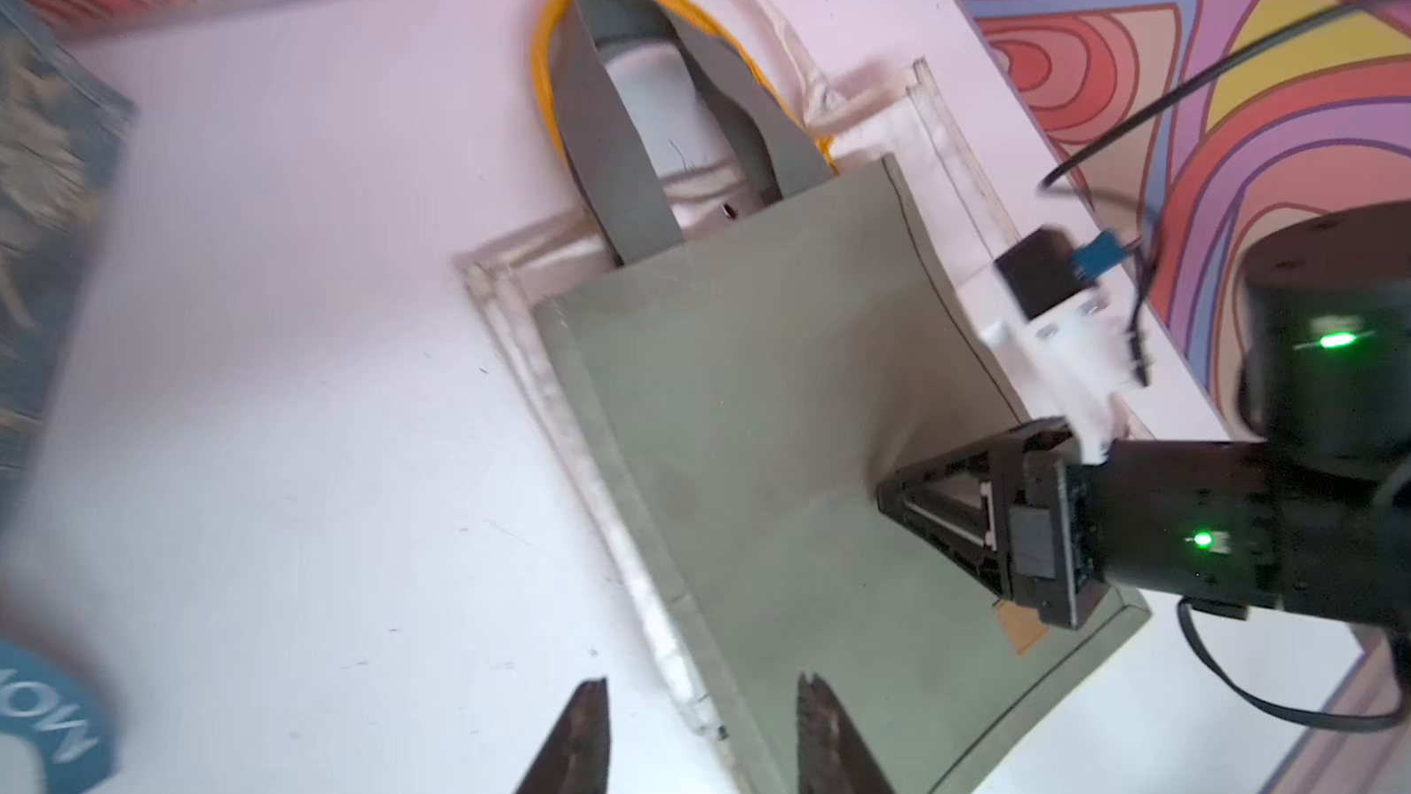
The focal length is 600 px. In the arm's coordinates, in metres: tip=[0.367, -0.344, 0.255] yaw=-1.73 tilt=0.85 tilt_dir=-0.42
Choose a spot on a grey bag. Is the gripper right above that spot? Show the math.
Grey bag: at (769, 367)
Going straight down, the gripper lands at: (572, 642)
Offset right in the image ≈ 0.096 m
Offset up in the image ≈ 0.134 m
Image right, in the arm's axes = (cos(yaw), sin(yaw)) = (cos(-1.73), sin(-1.73)) = (-0.159, -0.987)
Image up, in the arm's axes = (-sin(yaw), cos(yaw)) = (0.987, -0.159)
Move = offset right * image right + offset up * image up = 0.096 * (-0.159, -0.987) + 0.134 * (0.987, -0.159) = (0.117, -0.116) m
Goal = tip + move = (0.367, -0.344) + (0.117, -0.116) = (0.484, -0.460) m
Length of the move = sqrt(0.117^2 + (-0.116)^2) = 0.165 m
Lined up (within 0.02 m)? 0.165 >= 0.02, so no
